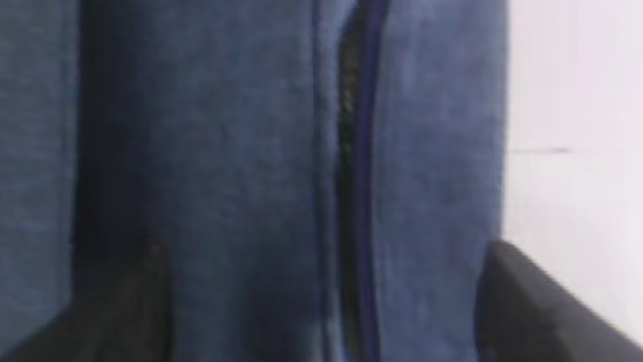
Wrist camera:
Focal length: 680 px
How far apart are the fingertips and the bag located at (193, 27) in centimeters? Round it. 5 centimeters.
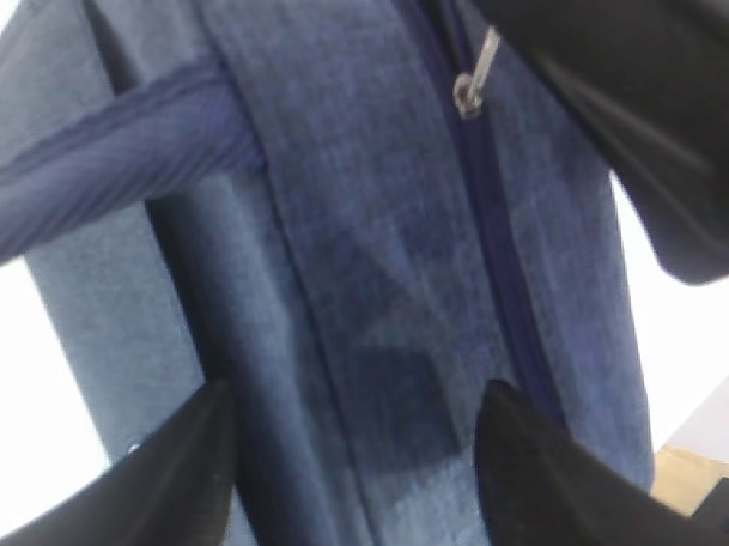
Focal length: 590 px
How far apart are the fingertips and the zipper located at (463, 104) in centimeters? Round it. 7 centimeters.
